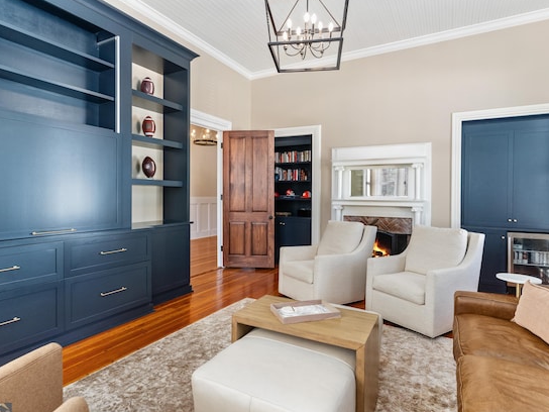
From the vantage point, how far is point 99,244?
108 inches

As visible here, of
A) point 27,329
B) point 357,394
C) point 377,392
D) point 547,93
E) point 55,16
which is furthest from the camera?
point 547,93

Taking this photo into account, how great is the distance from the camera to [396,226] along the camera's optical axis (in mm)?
4725

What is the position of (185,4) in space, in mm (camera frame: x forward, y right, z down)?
(3705, -1033, -2323)

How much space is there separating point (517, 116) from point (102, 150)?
4786 mm

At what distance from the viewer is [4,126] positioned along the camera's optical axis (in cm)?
219

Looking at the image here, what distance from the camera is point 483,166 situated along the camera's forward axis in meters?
4.26

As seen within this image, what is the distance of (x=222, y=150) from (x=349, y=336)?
13.6 feet

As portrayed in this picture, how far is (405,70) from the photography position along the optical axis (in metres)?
4.67

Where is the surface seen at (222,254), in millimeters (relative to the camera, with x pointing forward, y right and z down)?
(5248, -857, 806)

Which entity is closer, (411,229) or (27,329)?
(27,329)

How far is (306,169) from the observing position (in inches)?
228

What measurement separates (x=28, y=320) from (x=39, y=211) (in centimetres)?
79

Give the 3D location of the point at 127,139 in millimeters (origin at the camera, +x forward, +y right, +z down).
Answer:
(3069, -1414, -635)

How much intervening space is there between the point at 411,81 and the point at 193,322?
4.29 meters

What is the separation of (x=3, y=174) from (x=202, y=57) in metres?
3.29

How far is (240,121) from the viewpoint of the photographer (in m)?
5.65

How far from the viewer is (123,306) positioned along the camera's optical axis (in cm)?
295

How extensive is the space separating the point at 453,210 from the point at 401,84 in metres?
1.95

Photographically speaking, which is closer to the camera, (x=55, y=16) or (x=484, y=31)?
(x=55, y=16)

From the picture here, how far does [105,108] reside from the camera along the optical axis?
3.09 m

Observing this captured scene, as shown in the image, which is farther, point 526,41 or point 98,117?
point 526,41

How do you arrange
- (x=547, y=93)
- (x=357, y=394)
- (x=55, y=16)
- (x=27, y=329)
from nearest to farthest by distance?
(x=357, y=394) → (x=27, y=329) → (x=55, y=16) → (x=547, y=93)
